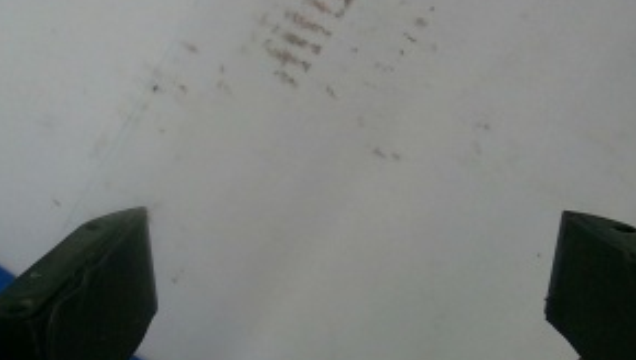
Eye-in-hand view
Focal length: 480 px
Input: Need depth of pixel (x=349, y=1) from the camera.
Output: 27.3 centimeters
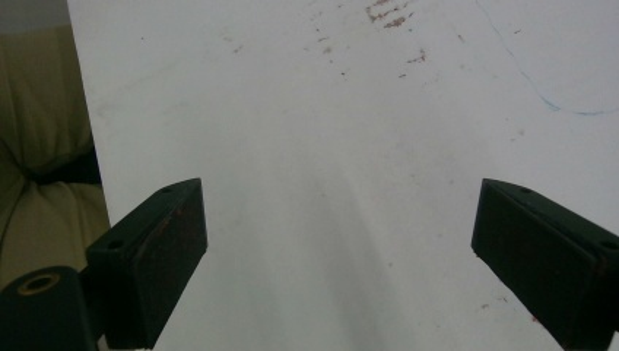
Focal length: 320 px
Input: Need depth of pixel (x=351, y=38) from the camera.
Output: 23.2 centimeters
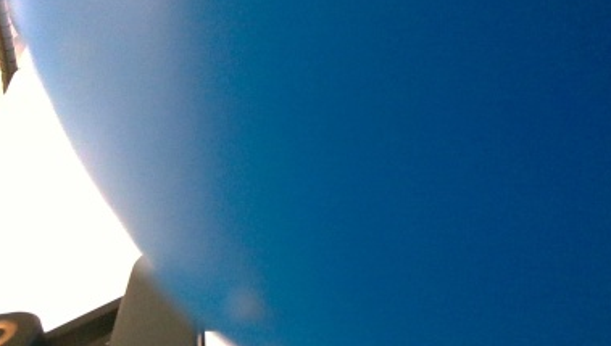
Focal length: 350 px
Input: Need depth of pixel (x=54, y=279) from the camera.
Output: 16.7 centimeters
